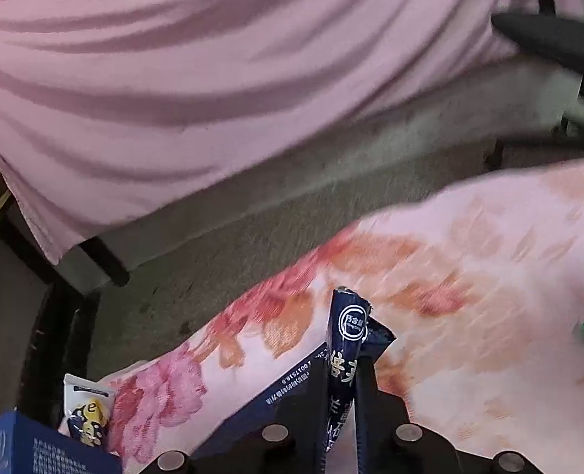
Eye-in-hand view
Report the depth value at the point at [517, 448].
7.9 centimeters
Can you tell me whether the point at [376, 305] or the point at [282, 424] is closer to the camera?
the point at [282, 424]
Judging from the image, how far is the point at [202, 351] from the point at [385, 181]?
94.3 centimeters
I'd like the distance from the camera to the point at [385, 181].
102.3 centimeters
